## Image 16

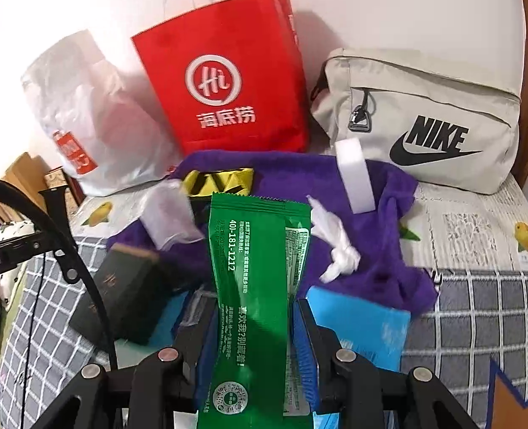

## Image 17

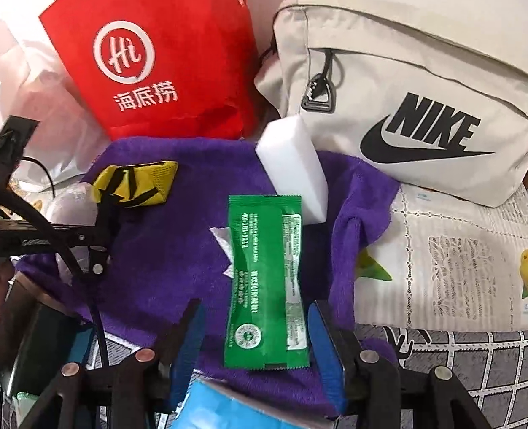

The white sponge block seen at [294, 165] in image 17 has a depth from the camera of 18.1 cm.
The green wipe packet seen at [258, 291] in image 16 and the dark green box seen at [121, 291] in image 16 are 18.6 cm apart.
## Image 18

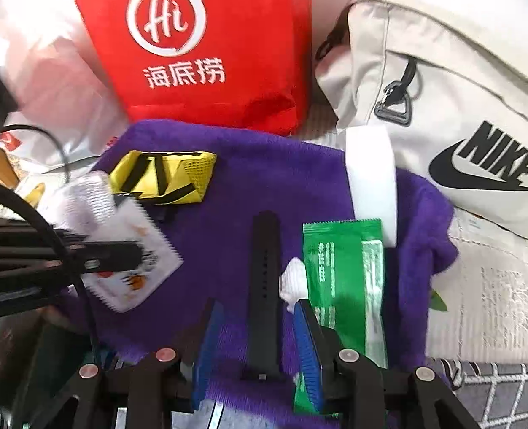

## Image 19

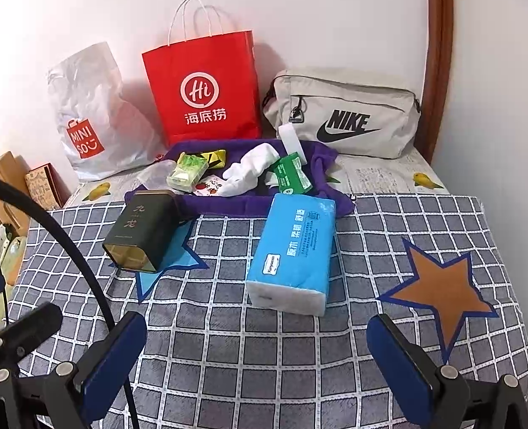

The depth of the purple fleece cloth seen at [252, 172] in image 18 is 24.9 cm.
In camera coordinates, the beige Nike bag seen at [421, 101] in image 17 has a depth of 18.4 cm.
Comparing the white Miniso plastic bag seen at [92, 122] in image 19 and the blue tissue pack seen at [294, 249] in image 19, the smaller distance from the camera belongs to the blue tissue pack.
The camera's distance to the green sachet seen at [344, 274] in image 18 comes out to 15.6 cm.
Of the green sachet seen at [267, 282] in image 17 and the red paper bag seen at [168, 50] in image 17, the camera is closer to the green sachet.
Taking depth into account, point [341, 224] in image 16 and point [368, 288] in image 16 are 8.4 cm apart.
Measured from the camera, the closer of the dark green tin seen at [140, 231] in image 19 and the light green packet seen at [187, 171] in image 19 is the dark green tin.
